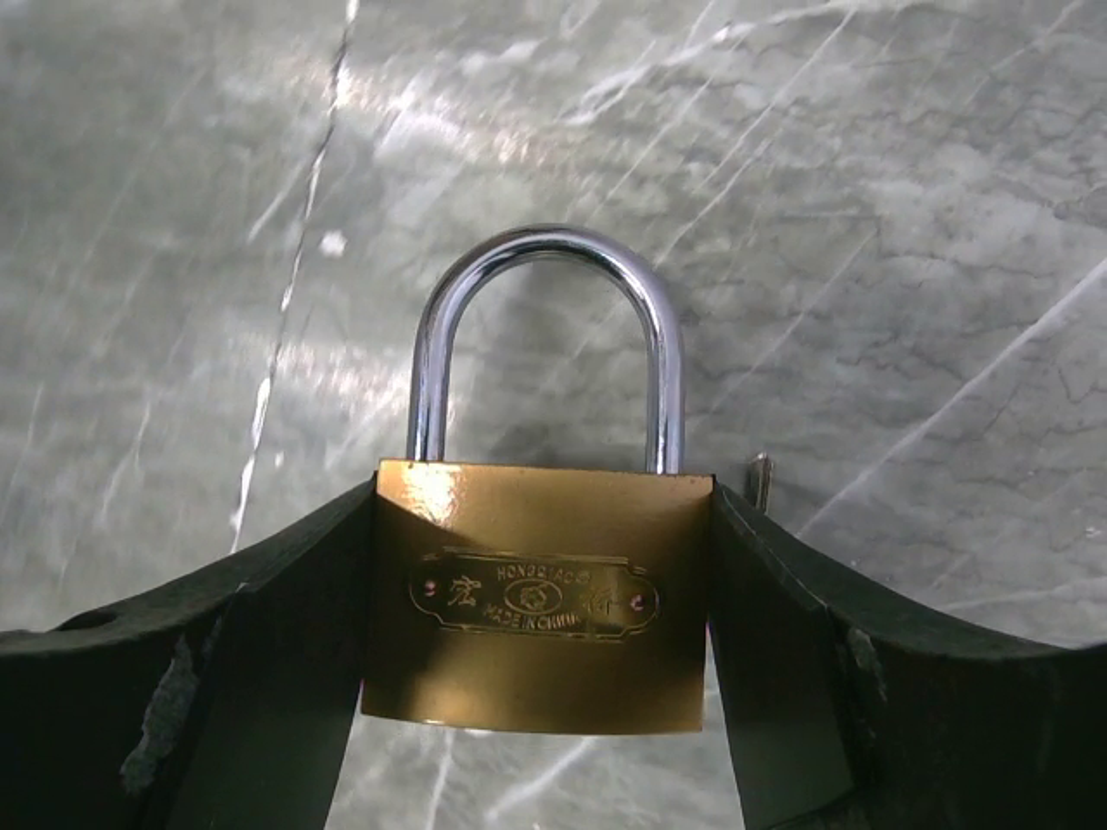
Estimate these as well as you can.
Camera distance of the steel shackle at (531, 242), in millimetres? Close to 140 millimetres.
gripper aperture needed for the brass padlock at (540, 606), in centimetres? Roughly 6.4 centimetres.
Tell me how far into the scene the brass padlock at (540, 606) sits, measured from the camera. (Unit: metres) Somewhere near 0.126 metres.
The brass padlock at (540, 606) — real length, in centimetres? Roughly 9.8 centimetres at its longest.
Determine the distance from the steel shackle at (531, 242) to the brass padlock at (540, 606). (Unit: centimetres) Somewhere around 7.2 centimetres.
